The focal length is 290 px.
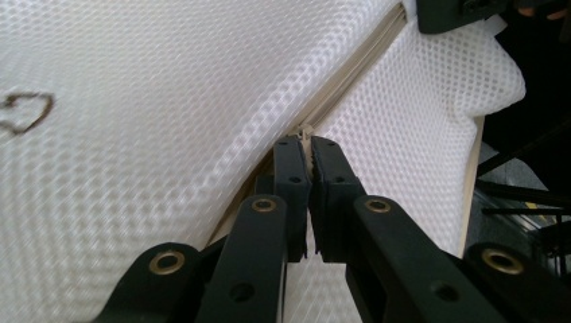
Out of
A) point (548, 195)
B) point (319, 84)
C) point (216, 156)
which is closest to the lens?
point (216, 156)

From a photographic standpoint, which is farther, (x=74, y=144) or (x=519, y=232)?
(x=519, y=232)

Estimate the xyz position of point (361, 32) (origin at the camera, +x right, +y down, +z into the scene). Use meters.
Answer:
(0.038, -0.064, 0.144)

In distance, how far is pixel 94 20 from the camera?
133 millimetres

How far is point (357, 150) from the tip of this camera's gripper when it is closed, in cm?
3.2

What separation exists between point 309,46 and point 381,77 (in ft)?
0.18

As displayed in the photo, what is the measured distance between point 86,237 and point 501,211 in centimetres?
133.8

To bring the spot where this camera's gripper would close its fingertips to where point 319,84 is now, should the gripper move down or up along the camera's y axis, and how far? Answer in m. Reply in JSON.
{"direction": "up", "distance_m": 0.034}

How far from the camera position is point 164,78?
0.401ft

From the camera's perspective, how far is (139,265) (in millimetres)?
57

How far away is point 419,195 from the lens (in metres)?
0.16

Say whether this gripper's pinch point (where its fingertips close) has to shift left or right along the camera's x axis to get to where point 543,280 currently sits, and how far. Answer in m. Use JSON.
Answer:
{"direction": "right", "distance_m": 0.038}

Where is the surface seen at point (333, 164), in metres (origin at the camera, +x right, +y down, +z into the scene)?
(0.014, 0.001, 0.087)

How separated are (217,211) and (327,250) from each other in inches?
1.58

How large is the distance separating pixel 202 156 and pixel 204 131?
0.01 m

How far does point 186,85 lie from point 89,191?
55 mm

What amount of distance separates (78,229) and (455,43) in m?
0.21

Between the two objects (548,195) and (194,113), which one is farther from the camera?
(548,195)

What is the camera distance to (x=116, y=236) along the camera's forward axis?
0.288 feet

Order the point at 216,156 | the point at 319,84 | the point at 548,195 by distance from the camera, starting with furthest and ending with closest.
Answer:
the point at 548,195
the point at 319,84
the point at 216,156

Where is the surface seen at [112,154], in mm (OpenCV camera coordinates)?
(-58, -3, 98)

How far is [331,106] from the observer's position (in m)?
0.13

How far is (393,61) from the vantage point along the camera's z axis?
0.548 feet

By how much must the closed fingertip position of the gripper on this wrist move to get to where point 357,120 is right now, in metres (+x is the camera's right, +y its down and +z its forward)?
(0.024, -0.021, 0.025)

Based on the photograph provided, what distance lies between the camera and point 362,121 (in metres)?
0.14

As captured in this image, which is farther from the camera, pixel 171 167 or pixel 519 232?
pixel 519 232

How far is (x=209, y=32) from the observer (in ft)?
0.47
